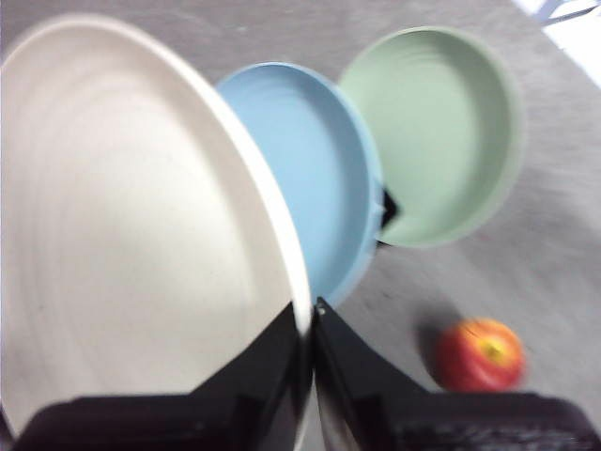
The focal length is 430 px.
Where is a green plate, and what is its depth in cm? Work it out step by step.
Pixel: (435, 98)
Endpoints: (412, 29), (465, 234)
Apparent span = √((465 − 412)² + (234 − 29)²) = 212 px
True span ≈ 18.8 cm
Distance from the camera = focal length × true span / apparent span = 430 × 18.8 / 212 = 38.1 cm
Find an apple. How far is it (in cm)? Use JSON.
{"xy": [479, 351], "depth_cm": 36.3}
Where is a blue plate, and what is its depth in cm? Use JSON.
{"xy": [314, 141], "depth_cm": 31.9}
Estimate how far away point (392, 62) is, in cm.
40.4
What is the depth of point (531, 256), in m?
0.510
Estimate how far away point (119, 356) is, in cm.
18.6
